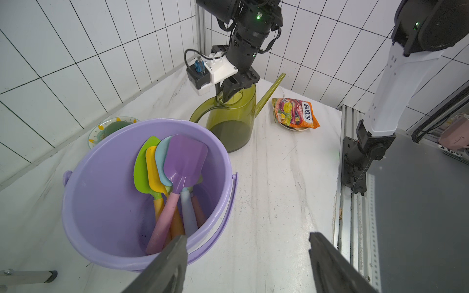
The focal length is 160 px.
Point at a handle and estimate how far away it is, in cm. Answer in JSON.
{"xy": [189, 220], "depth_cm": 29.4}
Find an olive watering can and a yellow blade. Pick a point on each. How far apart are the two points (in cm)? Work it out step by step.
Olive watering can: pixel (220, 124), depth ≈ 38.6 cm
Yellow blade: pixel (155, 183), depth ≈ 29.4 cm
Offset in the image plane ≈ 15.3 cm
Depth offset = 38.6 - 29.4 = 9.2 cm
Total distance = √(offset in the image plane² + depth offset²) = √(15.3² + 9.2²) = 17.9 cm
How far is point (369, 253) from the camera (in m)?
0.386
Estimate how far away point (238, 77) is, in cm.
30.7
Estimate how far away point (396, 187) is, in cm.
51.1
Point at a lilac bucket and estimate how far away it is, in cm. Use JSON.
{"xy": [108, 214], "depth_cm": 23.8}
